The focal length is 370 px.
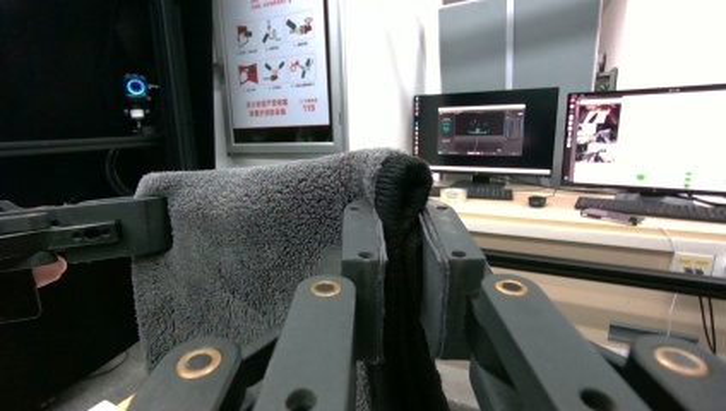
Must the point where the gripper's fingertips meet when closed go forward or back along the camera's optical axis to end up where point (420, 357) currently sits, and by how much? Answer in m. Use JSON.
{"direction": "back", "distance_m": 0.019}

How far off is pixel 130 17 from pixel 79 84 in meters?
0.316

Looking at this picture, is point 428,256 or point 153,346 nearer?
point 428,256

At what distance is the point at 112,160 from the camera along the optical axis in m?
1.361

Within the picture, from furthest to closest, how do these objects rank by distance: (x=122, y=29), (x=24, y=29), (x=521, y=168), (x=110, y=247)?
(x=521, y=168) > (x=122, y=29) > (x=24, y=29) > (x=110, y=247)

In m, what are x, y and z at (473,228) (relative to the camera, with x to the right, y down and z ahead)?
(0.382, 0.075, 1.266)

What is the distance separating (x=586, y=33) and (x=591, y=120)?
0.417 m

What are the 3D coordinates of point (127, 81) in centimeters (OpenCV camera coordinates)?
(-84.7, -45.3, 133.4)

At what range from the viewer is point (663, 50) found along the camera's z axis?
10.632ft

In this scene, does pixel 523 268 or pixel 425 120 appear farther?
pixel 425 120

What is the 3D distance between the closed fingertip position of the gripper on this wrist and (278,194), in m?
0.049

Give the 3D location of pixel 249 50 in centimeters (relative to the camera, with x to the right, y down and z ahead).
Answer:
(-46.6, -64.8, 153.6)

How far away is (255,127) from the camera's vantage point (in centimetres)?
160.8

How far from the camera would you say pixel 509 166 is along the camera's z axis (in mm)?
1589

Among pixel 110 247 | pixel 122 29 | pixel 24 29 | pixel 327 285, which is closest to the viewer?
pixel 327 285

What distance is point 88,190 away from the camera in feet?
4.275

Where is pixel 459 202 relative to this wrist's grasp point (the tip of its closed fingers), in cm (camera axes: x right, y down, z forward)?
(37.1, -2.2, 132.7)

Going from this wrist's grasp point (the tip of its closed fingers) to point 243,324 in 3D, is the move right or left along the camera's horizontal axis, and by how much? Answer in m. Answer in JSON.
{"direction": "left", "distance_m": 0.052}

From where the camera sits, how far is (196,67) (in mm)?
1389

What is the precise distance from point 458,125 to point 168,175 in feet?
5.305

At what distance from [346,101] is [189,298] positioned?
1.289 meters

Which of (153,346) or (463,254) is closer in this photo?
(463,254)

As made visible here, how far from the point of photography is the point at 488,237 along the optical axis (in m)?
1.255

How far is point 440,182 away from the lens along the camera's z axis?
182.4 centimetres

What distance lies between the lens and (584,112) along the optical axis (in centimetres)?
138.1

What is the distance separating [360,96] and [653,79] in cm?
333.8

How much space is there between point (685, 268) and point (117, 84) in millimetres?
1915
